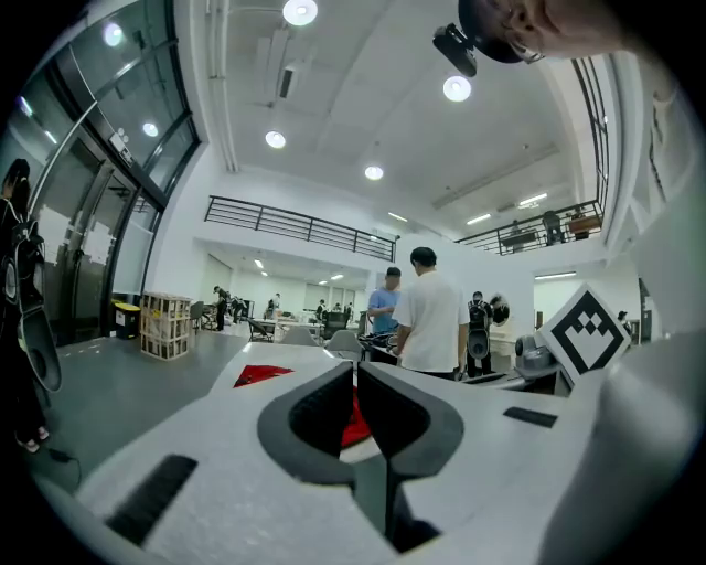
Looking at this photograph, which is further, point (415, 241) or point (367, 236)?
point (367, 236)

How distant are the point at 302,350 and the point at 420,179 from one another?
6366 millimetres

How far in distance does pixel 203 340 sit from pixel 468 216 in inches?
416.71

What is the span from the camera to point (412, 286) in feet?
3.704

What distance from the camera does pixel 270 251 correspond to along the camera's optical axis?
4267 mm

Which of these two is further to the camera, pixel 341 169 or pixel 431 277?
pixel 341 169

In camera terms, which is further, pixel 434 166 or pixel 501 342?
pixel 434 166

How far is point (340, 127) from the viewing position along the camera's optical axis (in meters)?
3.557

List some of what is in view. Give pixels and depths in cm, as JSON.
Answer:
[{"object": "red backpack", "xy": [356, 422], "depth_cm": 43.1}]

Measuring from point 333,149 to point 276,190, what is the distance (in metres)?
2.163

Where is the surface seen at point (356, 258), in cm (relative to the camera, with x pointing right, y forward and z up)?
(7.2, 524.7, 73.2)

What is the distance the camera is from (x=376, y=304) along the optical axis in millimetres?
1955

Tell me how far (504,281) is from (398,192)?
16.341 ft

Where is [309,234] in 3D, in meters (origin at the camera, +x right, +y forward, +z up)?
(-1.325, 4.694, 1.389)

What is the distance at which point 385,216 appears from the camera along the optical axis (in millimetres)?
6468

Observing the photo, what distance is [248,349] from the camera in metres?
1.003

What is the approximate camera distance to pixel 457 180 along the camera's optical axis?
4.880 metres

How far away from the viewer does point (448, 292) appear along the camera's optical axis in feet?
3.301
